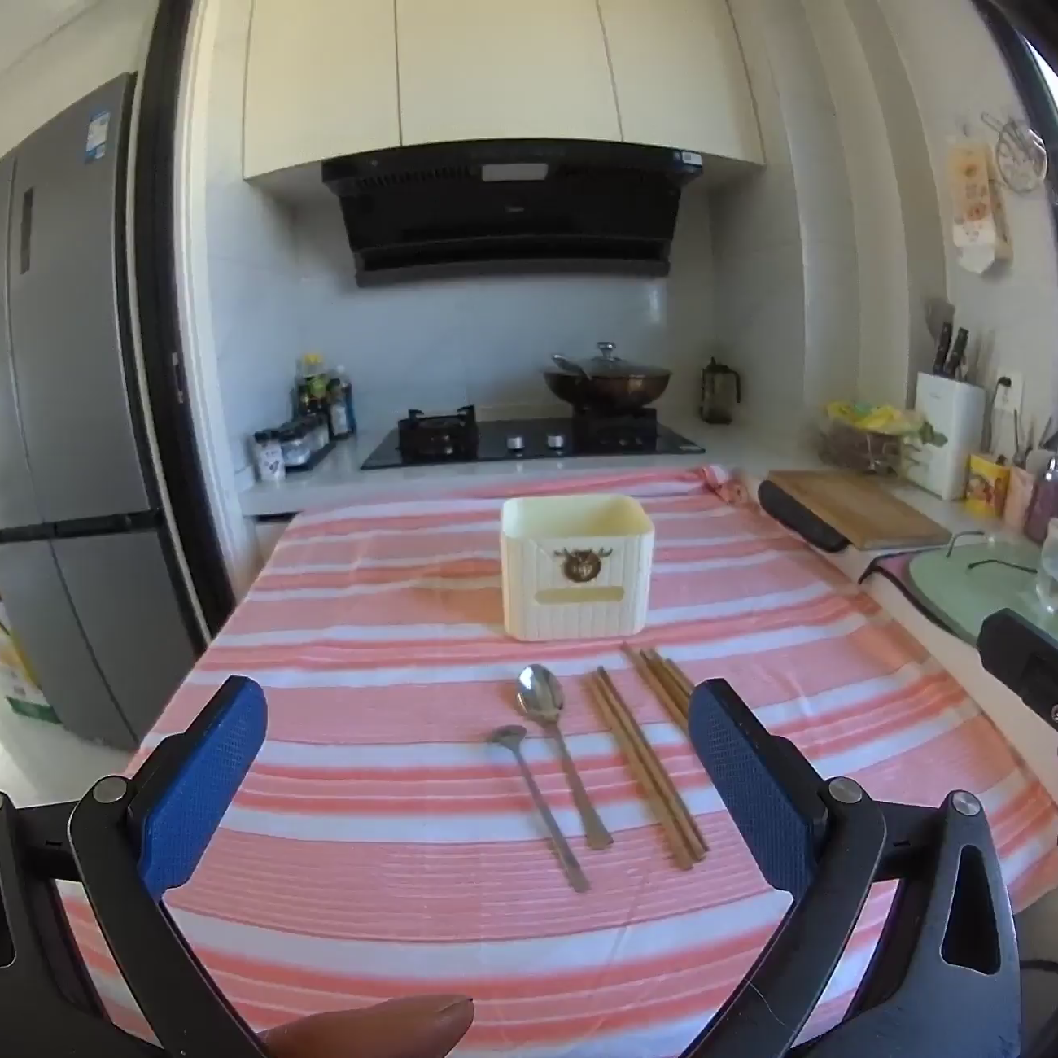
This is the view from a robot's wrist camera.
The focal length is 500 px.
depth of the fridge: 84 cm.
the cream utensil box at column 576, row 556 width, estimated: 16 cm.
